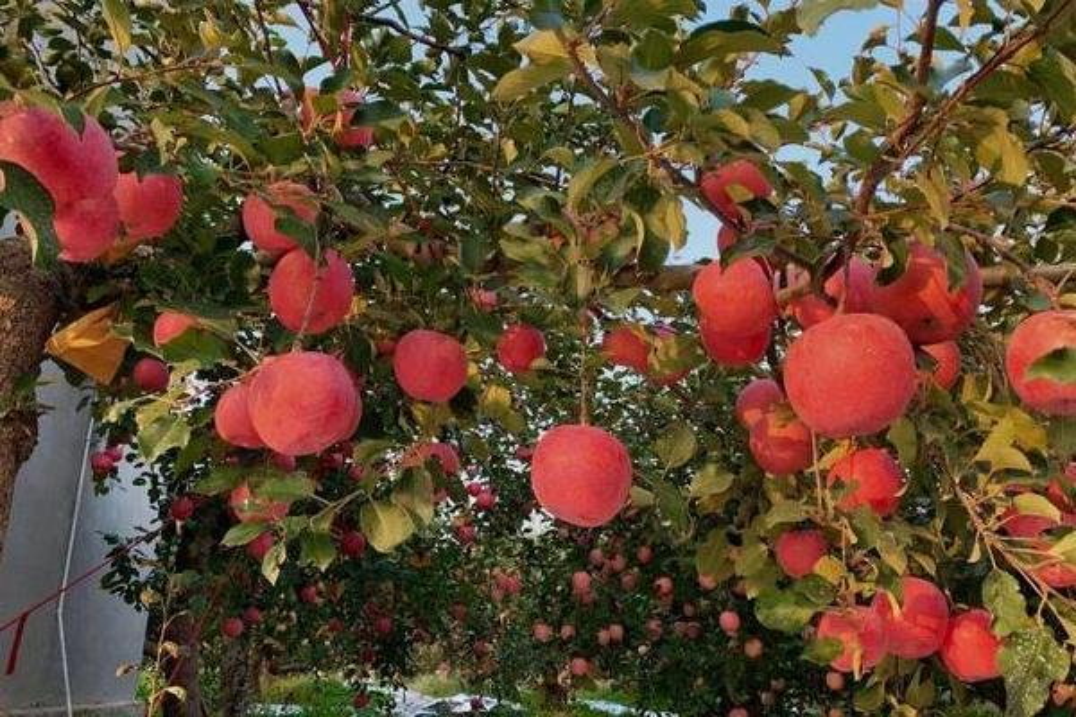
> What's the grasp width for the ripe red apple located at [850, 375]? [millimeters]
That'd be about 85 mm.
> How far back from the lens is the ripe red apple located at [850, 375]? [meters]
Somewhere near 1.046 m.
